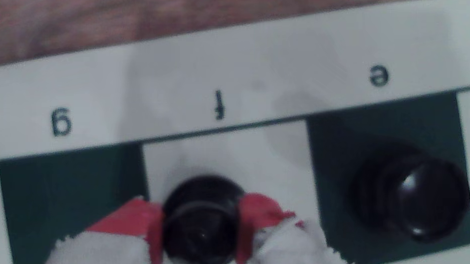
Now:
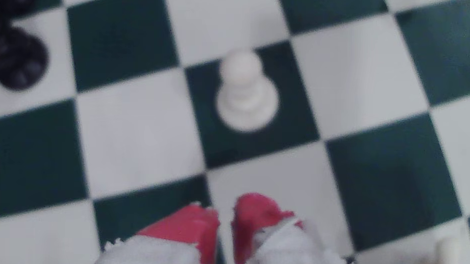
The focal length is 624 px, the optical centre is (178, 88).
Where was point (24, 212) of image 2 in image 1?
out of view
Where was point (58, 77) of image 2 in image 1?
out of view
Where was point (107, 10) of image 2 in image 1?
out of view
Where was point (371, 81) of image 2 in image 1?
out of view
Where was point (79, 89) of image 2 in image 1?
out of view
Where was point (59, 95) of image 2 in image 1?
out of view
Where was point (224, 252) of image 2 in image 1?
out of view
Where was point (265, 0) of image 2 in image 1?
out of view
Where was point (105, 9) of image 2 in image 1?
out of view
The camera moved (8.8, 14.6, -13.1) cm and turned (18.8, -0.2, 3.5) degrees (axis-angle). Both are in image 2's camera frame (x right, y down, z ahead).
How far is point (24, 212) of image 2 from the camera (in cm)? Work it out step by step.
Same point in image 1: out of view, so can't triangulate
Depth ~ 19.5 cm
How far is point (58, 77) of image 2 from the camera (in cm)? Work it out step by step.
Same point in image 1: out of view, so can't triangulate
Depth ~ 21.4 cm
